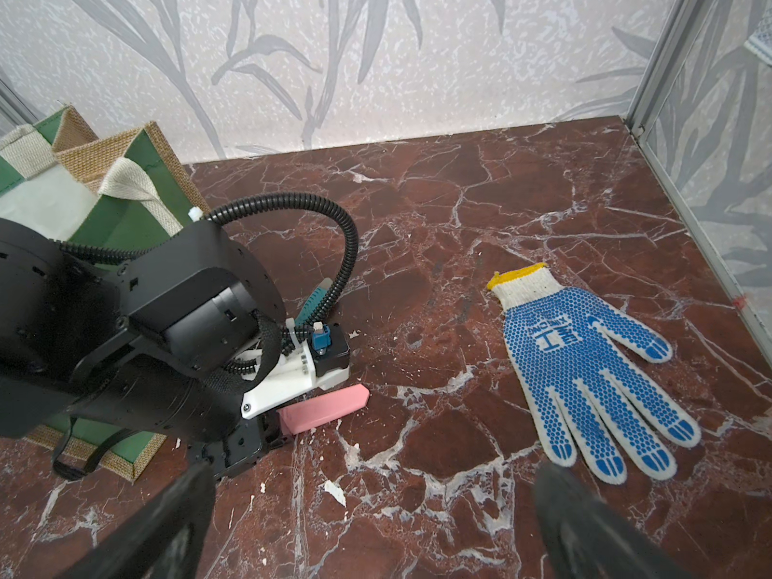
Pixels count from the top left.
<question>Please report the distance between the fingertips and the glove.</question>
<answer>307 mm</answer>
